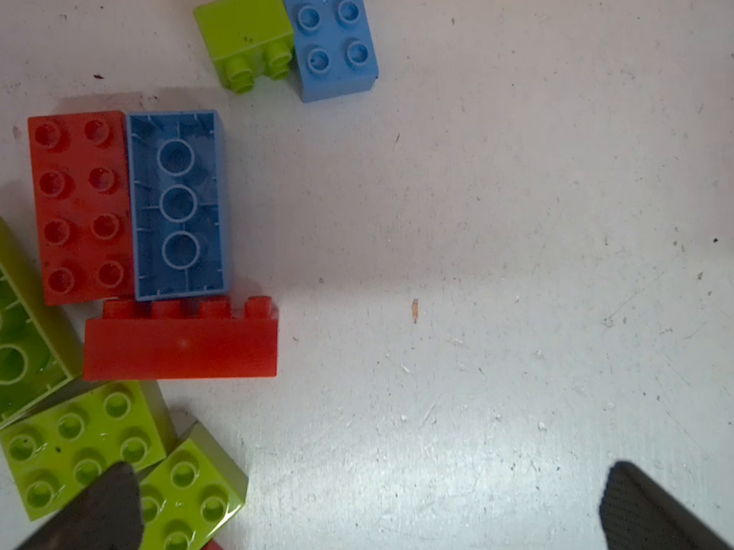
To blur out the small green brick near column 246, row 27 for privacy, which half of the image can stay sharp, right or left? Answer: right
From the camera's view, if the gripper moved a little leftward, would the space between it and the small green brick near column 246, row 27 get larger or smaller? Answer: smaller
